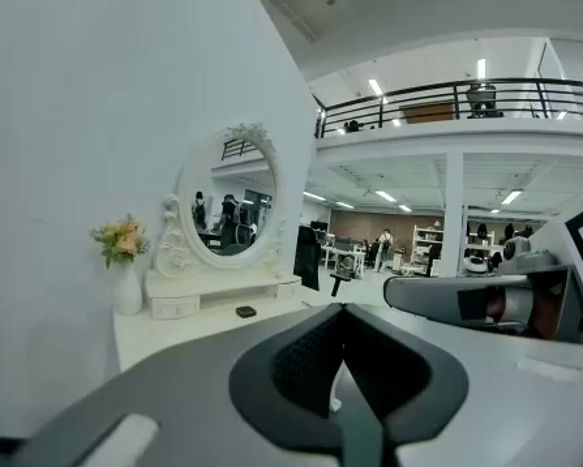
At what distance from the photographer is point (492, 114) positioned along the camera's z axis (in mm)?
1512

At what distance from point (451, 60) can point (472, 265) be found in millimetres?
4377

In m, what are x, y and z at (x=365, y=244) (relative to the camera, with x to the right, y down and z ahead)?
(2.199, 0.364, 5.614)

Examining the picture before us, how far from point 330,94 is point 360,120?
2.330 m

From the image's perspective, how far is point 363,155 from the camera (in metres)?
2.858

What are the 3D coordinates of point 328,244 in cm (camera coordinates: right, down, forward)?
(110.1, 35.0, 597.1)

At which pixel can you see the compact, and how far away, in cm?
[245, 311], 79.4 cm

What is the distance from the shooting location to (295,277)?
44.00 inches

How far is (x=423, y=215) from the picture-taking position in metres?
5.049

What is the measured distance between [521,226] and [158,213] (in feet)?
22.189

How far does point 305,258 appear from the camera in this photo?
1.962 m

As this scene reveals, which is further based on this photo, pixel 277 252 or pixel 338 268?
pixel 338 268

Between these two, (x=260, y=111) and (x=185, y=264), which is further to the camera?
(x=260, y=111)

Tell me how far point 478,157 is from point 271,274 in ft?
9.141

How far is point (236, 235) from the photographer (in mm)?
1004

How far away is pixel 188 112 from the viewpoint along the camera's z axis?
713mm

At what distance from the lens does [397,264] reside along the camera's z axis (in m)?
5.469

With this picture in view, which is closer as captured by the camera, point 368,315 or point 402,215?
point 368,315
